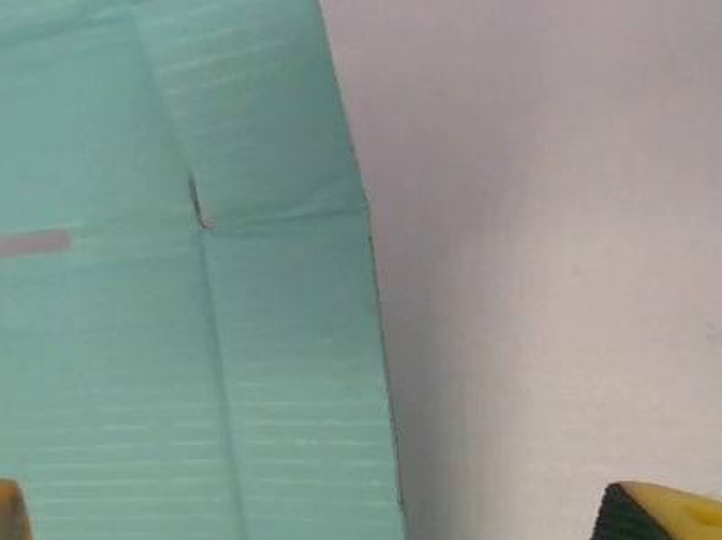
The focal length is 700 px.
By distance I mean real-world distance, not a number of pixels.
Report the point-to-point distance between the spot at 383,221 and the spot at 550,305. 0.05 metres
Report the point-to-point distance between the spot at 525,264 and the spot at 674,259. 0.03 metres
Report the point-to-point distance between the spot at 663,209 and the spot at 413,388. 0.08 metres
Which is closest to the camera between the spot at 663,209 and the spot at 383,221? the spot at 663,209
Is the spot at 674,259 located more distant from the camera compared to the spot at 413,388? no
